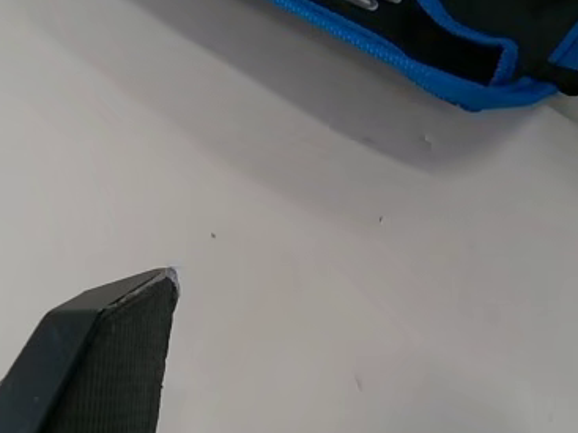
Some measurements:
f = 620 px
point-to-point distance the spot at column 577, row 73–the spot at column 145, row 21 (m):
0.144
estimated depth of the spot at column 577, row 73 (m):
0.195
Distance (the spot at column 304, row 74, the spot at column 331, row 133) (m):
0.026
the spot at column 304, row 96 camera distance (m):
0.195
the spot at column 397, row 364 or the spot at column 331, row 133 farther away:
spot at column 331, row 133
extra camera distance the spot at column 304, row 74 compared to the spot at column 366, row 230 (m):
0.033
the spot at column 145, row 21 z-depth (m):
0.213
